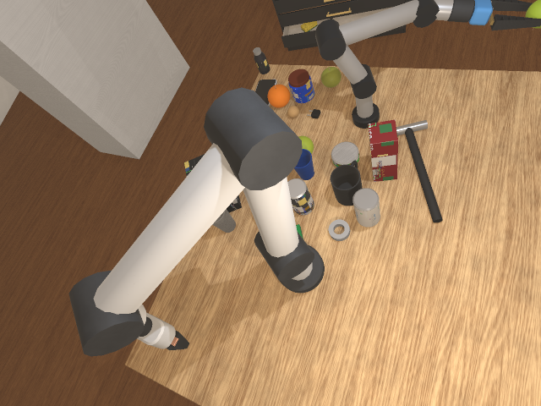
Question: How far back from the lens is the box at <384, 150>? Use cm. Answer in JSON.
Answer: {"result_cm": 88}

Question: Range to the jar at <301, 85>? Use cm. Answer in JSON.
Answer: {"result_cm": 117}

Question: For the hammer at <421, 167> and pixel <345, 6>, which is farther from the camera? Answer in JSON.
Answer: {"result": "pixel <345, 6>"}

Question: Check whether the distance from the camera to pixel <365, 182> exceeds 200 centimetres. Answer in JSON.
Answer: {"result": false}

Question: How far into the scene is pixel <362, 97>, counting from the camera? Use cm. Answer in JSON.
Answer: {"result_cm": 100}

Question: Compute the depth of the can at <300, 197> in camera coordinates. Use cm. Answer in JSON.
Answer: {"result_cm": 95}

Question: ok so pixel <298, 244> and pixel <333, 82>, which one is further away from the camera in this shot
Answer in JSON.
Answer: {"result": "pixel <333, 82>"}

